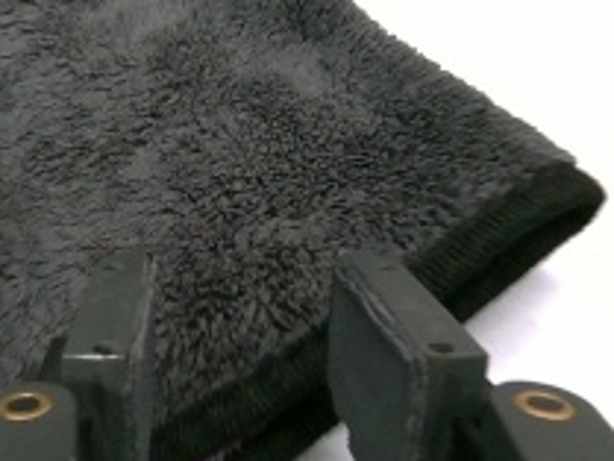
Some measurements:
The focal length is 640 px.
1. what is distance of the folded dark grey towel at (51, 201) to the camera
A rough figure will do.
5 in
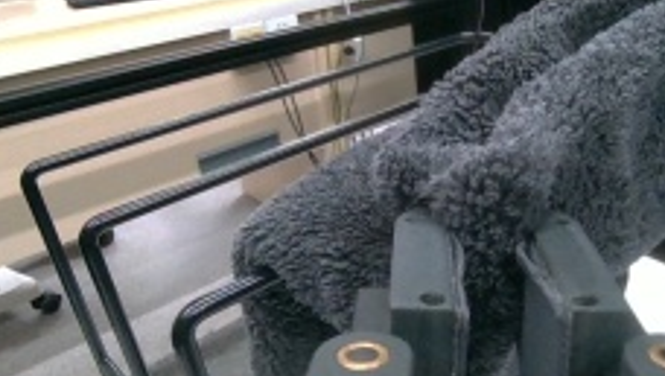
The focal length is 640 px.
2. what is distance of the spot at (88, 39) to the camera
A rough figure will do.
50 in
